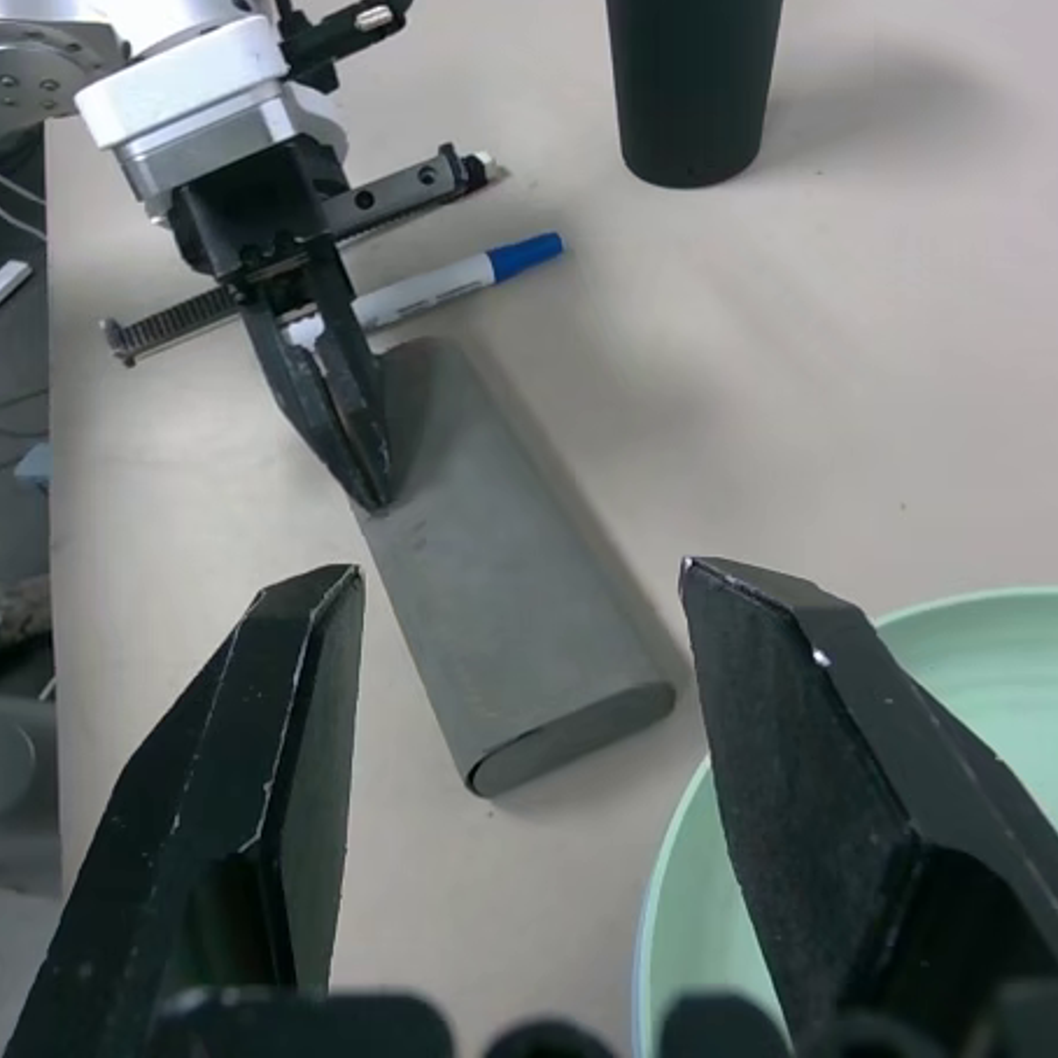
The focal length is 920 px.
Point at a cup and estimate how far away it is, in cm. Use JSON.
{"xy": [695, 54], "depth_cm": 33.6}
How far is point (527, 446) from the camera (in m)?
0.31
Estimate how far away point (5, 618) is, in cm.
106.6
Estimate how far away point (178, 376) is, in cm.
37.7
